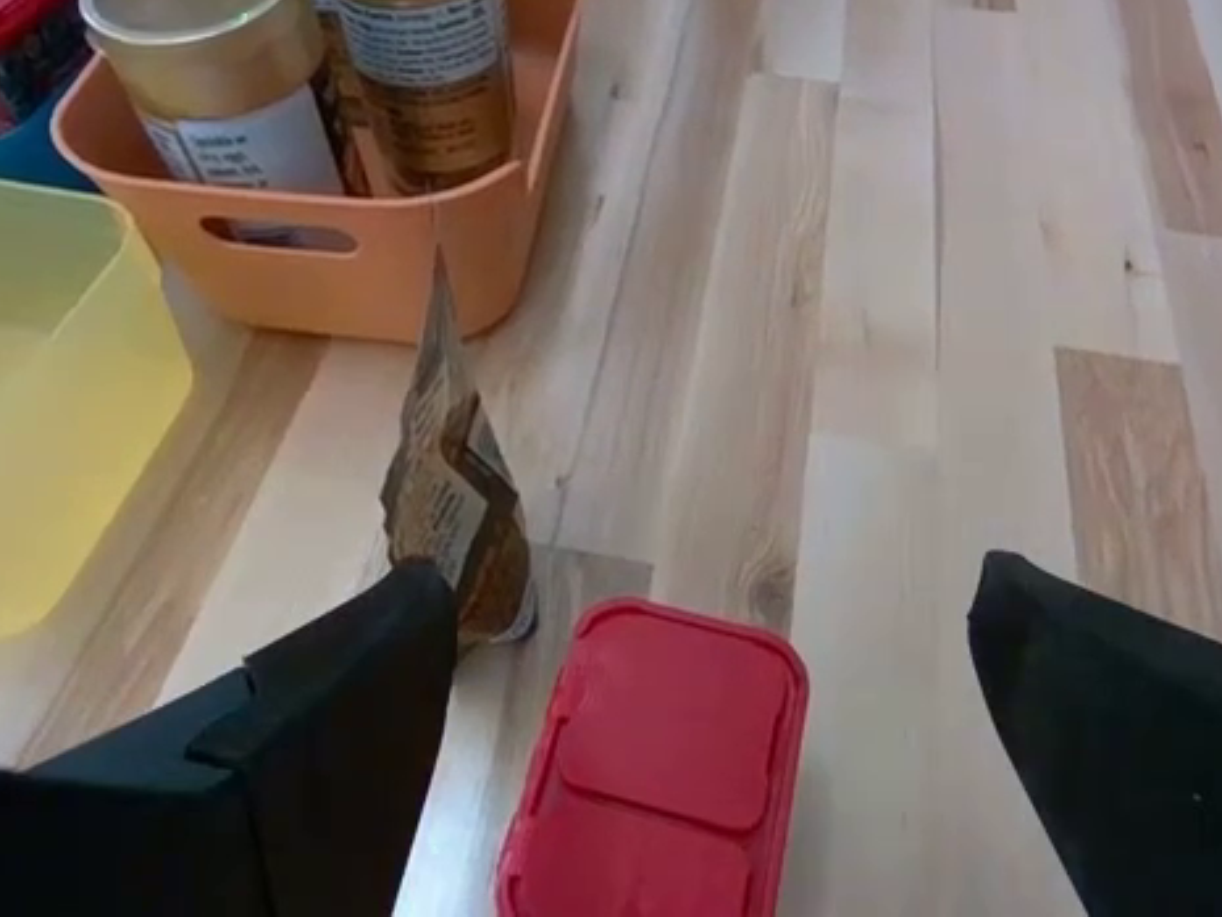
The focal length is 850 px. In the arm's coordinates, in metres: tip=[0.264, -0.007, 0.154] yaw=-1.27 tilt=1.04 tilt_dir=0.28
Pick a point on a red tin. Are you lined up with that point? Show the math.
Red tin: at (658, 792)
Spot straight below the gripper: (680, 763)
Offset right in the picture ~ -0.005 m
Offset up in the picture ~ -0.005 m
Picture right, in the arm's axes = (cos(yaw), sin(yaw)) = (cos(-1.27), sin(-1.27)) = (0.296, -0.955)
Picture up, in the arm's axes = (-sin(yaw), cos(yaw)) = (0.955, 0.296)
Move = offset right * picture right + offset up * picture up = -0.005 * (0.296, -0.955) + (-0.005) * (0.955, 0.296) = (-0.006, 0.003) m
Goal = tip + move = (0.264, -0.007) + (-0.006, 0.003) = (0.258, -0.004) m
Length of the move = sqrt((-0.006)**2 + 0.003**2) = 0.007 m
Lined up (within 0.02 m)? 0.007 < 0.02, so yes
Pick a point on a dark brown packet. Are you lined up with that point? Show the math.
Dark brown packet: at (455, 484)
Spot straight below the gripper: (680, 763)
Offset right in the picture ~ -0.053 m
Offset up in the picture ~ 0.073 m
Picture right, in the arm's axes = (cos(yaw), sin(yaw)) = (cos(-1.27), sin(-1.27)) = (0.296, -0.955)
Picture up, in the arm's axes = (-sin(yaw), cos(yaw)) = (0.955, 0.296)
Move = offset right * picture right + offset up * picture up = -0.053 * (0.296, -0.955) + 0.073 * (0.955, 0.296) = (0.054, 0.072) m
Goal = tip + move = (0.264, -0.007) + (0.054, 0.072) = (0.318, 0.065) m
Length of the move = sqrt(0.054**2 + 0.072**2) = 0.090 m
Lined up (within 0.02 m)? 0.090 >= 0.02, so no
